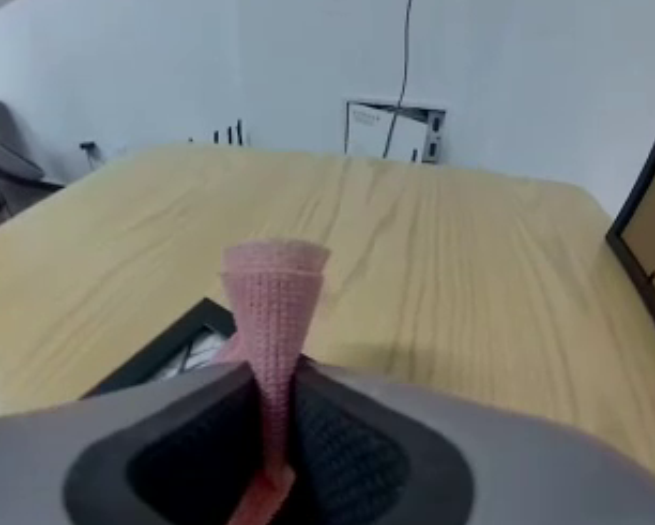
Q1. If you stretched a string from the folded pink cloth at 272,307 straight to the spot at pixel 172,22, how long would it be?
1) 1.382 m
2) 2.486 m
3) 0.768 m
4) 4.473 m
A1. 1

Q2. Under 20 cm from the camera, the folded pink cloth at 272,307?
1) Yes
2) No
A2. 1

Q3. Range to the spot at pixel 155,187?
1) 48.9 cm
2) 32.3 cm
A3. 2

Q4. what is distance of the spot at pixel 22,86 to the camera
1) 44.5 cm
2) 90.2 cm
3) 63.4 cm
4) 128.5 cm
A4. 4

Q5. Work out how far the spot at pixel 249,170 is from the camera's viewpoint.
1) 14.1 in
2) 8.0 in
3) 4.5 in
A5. 1

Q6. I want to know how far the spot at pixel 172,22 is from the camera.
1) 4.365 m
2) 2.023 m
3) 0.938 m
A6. 3

